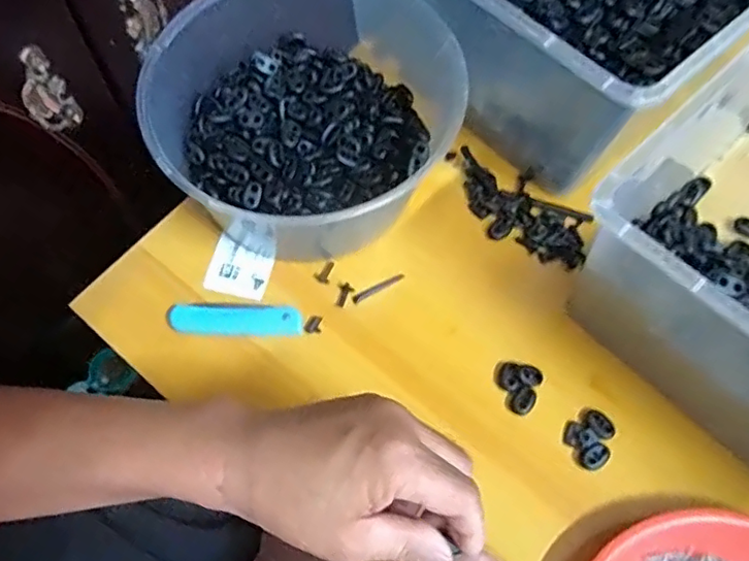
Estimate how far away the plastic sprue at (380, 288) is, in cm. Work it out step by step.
Opposite edges: (351, 302), (403, 274)
Physical size ≈ 4.6 cm
Size in the image = √((403 - 351)² + (302 - 274)²) = 59 px
Focal length ≈ 610 px
Depth = focal length × physical size / size in the image = 610 × 4.6 / 59 = 47.6 cm
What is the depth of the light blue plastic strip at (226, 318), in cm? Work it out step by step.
Opposite edges: (166, 319), (303, 322)
Physical size ≈ 10.5 cm
Size in the image = √((303 - 166)² + (322 - 319)²) = 137 px
Depth = focal length × physical size / size in the image = 610 × 10.5 / 137 = 46.8 cm
